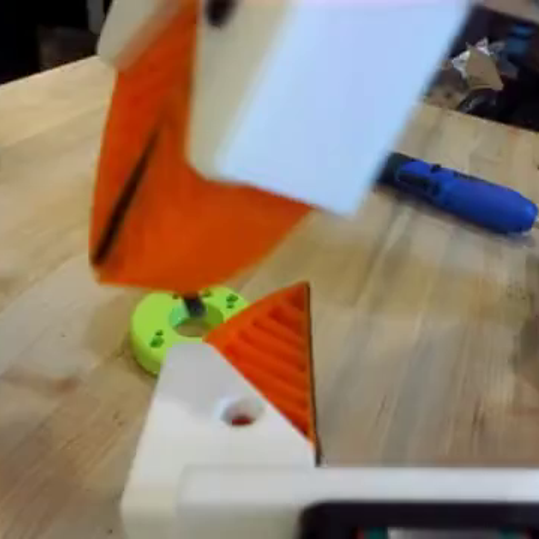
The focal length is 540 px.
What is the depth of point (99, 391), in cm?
34.4
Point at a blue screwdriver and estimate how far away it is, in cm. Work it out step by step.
Position in the image: (484, 202)
Opposite edges: (460, 217), (474, 179)
Size in the image = sqrt((474 - 460)^2 + (217 - 179)^2) = 40 px
Physical size: about 4.3 cm
Distance from the camera = focal length * physical size / size in the image = 540 * 4.3 / 40 = 58.0 cm
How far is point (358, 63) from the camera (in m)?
0.086
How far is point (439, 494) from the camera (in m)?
0.081
